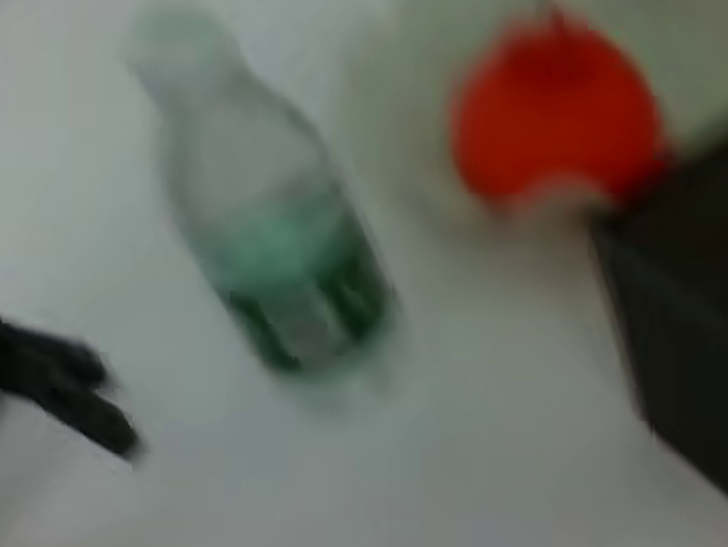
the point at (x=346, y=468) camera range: 0.448 m.
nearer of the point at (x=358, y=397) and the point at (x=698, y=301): The point at (x=698, y=301).
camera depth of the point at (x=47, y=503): 0.482 m.
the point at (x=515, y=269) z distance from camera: 0.487 m.
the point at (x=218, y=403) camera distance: 0.489 m.
